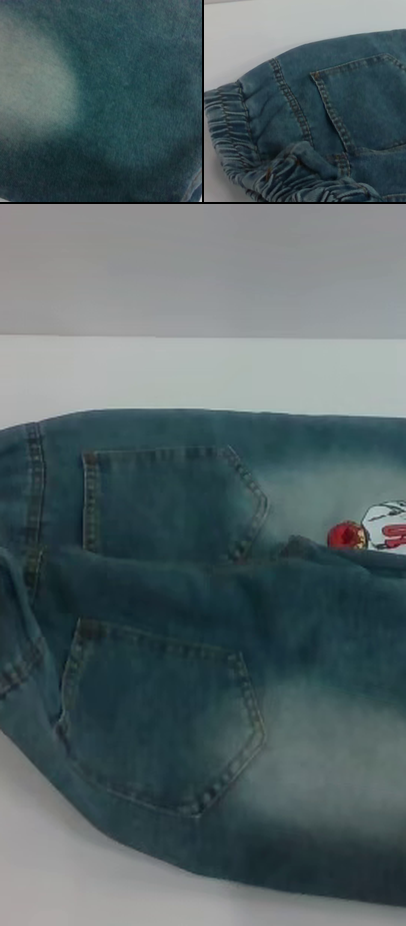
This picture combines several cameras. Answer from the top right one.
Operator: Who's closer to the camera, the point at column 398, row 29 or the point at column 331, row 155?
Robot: The point at column 331, row 155.
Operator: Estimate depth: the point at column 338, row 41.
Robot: Roughly 15.6 inches.
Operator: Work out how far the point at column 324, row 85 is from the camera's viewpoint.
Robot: Roughly 14.0 inches.
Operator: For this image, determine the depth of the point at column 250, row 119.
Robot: Roughly 12.5 inches.
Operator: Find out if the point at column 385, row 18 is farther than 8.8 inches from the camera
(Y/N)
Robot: Y.
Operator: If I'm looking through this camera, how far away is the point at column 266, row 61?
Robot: Roughly 13.8 inches.
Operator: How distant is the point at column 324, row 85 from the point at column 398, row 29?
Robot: Roughly 5.9 inches.
